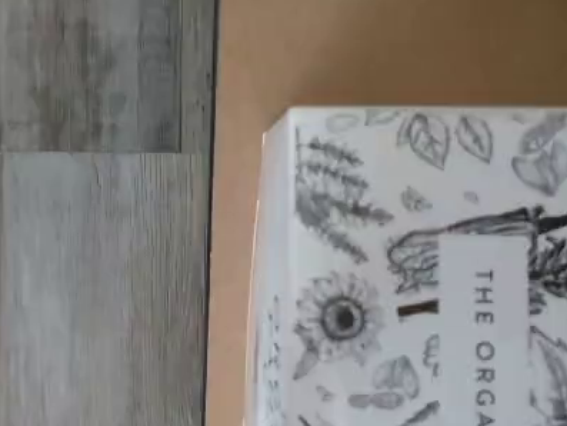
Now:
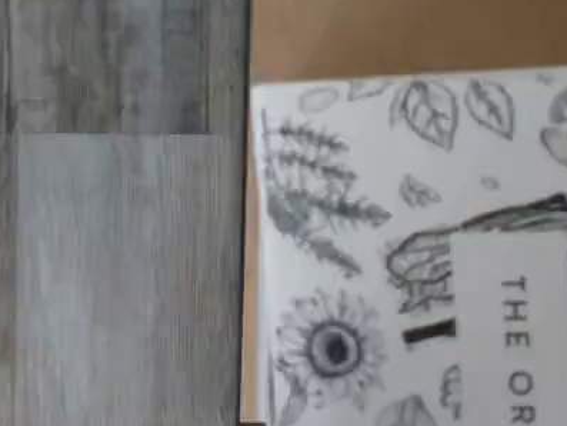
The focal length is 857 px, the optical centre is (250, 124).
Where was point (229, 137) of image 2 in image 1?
[200, 156]
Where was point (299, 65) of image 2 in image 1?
[261, 89]
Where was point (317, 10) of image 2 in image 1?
[278, 40]
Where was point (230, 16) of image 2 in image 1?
[203, 43]
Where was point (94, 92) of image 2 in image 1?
[76, 113]
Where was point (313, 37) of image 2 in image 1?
[274, 65]
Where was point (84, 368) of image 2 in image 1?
[64, 372]
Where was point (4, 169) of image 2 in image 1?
out of view
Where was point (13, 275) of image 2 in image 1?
out of view
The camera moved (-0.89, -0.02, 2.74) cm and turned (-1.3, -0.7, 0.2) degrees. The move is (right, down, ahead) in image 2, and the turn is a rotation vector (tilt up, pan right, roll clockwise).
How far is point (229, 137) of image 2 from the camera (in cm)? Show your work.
Same point in image 1: (200, 156)
Lens distortion: small
Corrected for the turn = (200, 156) rotated by (1.3, 0.7, -0.2) degrees = (211, 137)
Disparity in x = 211 - 229 = -18 px
Pixels from centre = 211 - 250 = -39 px
Depth = (focal length · move right - pixels from centre · move ahead) / disparity = (857 · (-0.89) - (-39) · 2.74) / (-18) = (-762.73 - (-106.86)) / (-18) = -655.87 / (-18) = 36.4 cm
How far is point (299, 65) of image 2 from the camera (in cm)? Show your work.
Same point in image 1: (261, 89)
Lens distortion: small
Corrected for the turn = (261, 89) rotated by (1.3, 0.7, -0.2) degrees = (271, 69)
Disparity in x = 271 - 299 = -28 px
Pixels from centre = 271 - 250 = 21 px
Depth = (focal length · move right - pixels from centre · move ahead) / disparity = (857 · (-0.89) - 21 · 2.74) / (-28) = (-762.73 - 57.54) / (-28) = -820.27 / (-28) = 29.3 cm
